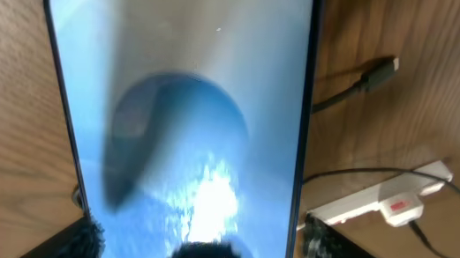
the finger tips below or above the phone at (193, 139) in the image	below
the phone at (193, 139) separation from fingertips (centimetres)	3.5
